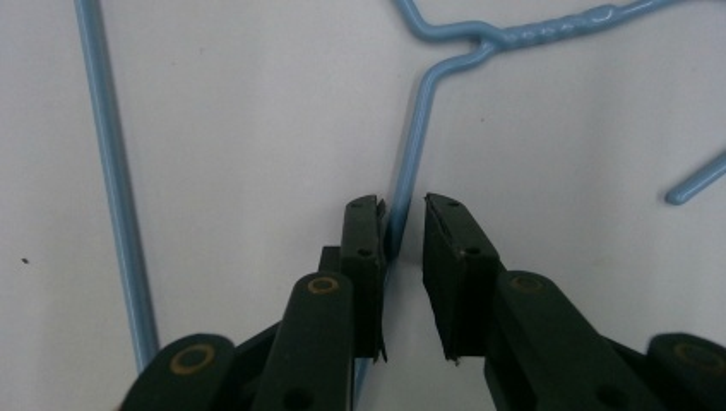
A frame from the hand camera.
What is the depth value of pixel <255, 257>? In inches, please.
4.4 inches
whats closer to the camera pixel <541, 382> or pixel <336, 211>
pixel <541, 382>
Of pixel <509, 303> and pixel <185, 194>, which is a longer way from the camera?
pixel <185, 194>
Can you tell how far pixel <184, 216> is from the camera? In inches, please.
4.5 inches
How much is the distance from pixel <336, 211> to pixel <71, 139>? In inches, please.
3.4 inches
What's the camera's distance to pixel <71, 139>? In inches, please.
4.5 inches
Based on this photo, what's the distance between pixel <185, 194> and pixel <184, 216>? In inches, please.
0.3 inches
